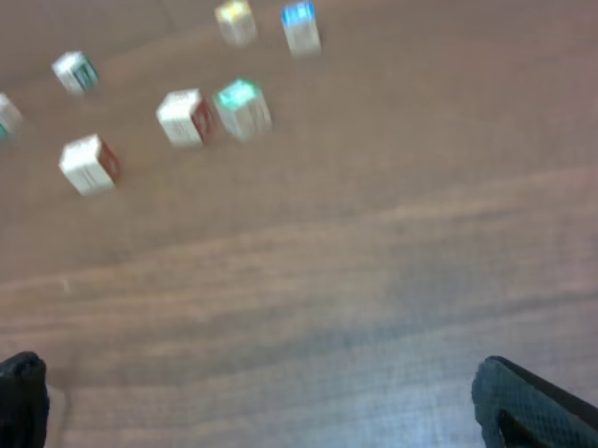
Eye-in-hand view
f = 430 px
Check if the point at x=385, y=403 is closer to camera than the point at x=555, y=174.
Yes
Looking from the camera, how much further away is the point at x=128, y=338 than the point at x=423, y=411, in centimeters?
5.9 centimeters
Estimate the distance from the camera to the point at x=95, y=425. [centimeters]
20.5 centimeters
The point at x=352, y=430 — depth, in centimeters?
17.8 centimeters
